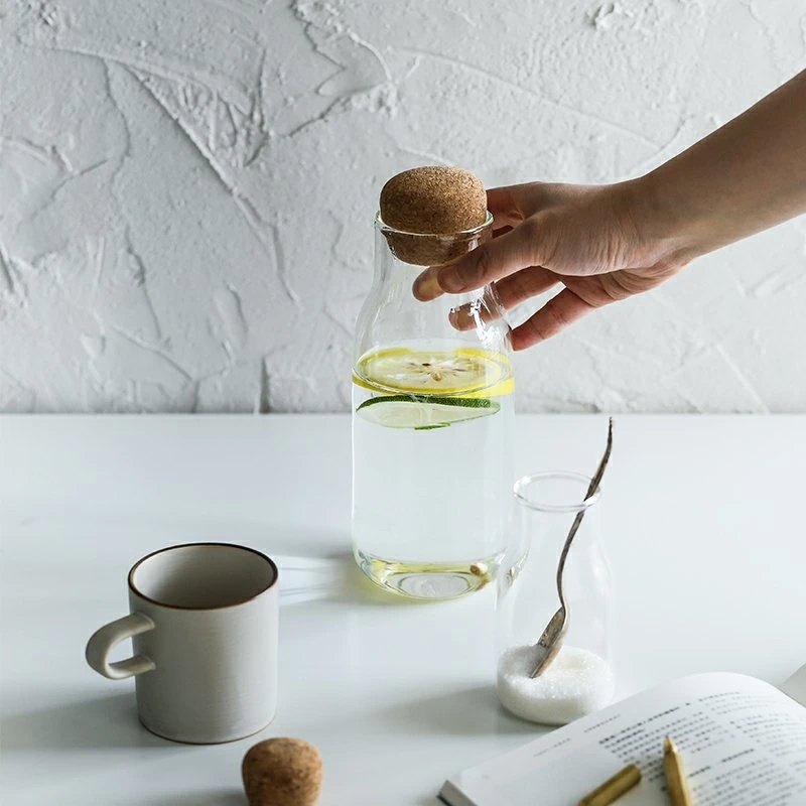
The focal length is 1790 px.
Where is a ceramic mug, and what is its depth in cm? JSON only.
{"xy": [197, 642], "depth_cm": 93.3}
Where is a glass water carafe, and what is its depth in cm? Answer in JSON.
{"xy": [428, 426], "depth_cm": 108.3}
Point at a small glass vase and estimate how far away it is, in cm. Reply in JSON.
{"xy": [540, 601], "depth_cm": 102.0}
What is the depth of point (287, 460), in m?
1.33
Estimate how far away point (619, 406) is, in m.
1.46
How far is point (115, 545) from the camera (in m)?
1.18
